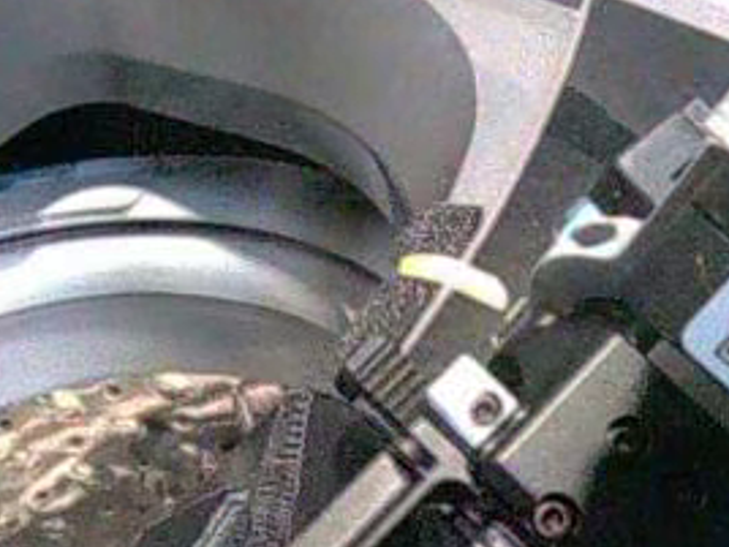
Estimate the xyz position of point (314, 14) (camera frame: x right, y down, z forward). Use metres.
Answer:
(-0.018, -0.089, 0.386)

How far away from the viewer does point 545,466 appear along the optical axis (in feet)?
0.397

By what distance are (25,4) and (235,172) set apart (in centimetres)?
10.5

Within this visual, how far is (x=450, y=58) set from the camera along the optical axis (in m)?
0.349

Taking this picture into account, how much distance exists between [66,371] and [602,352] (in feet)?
1.481

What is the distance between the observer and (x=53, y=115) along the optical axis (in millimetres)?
473

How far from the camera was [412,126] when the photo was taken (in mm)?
361

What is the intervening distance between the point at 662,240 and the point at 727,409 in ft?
0.058

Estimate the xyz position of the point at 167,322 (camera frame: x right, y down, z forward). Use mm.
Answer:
(-94, 23, 512)

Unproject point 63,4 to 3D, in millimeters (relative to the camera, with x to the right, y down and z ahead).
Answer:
(-117, -104, 432)

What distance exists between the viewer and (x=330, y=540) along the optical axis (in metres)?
0.134

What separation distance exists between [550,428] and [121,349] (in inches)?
16.87

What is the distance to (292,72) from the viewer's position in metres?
0.400

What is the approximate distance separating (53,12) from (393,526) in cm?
35.1

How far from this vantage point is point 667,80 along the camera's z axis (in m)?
0.319

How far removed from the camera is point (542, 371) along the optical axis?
0.403 feet

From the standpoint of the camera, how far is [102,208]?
1.609ft
